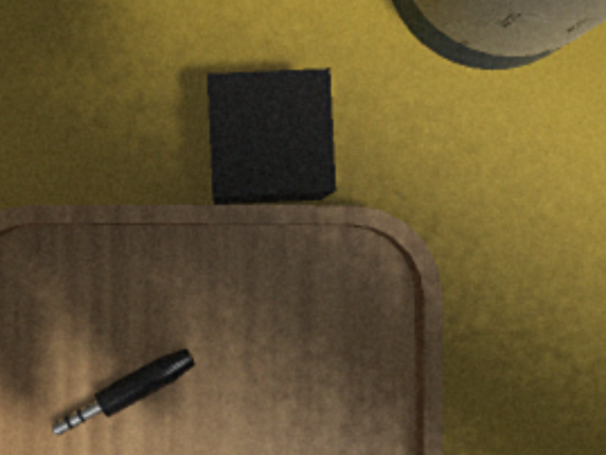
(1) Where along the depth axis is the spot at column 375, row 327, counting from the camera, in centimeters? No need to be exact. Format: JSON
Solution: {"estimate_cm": 21}
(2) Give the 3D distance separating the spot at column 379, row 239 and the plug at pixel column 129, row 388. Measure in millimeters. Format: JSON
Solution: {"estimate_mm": 75}
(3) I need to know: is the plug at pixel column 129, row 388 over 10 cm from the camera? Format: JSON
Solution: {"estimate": true}
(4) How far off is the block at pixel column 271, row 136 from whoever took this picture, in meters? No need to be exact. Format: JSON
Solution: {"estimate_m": 0.18}
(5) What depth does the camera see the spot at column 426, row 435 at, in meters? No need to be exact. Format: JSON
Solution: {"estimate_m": 0.20}
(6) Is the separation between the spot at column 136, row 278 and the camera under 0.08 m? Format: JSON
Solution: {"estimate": false}
